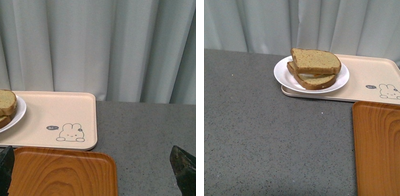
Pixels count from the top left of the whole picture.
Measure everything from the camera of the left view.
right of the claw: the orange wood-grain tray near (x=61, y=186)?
no
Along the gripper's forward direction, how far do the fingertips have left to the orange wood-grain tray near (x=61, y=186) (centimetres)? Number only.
15.1
